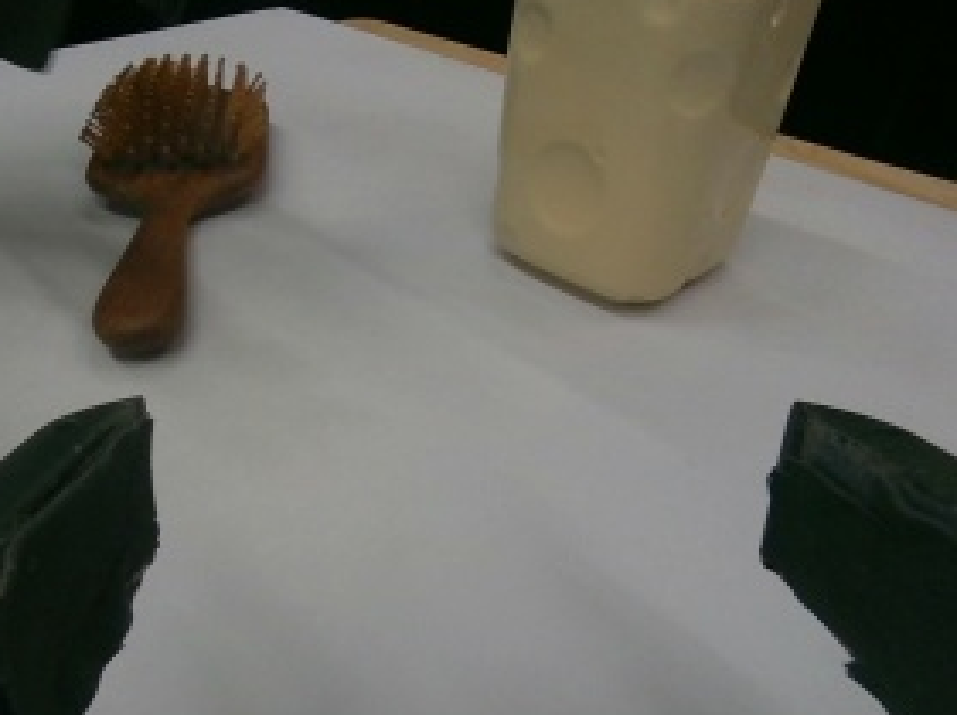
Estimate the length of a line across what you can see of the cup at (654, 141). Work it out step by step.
Actual span ≈ 9.7 cm
Edges: (500, 129), (768, 151)
Apparent span = √((768 − 500)² + (151 − 129)²) = 269 px
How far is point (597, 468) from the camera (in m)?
0.214
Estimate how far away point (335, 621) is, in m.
0.174
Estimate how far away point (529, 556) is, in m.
0.189
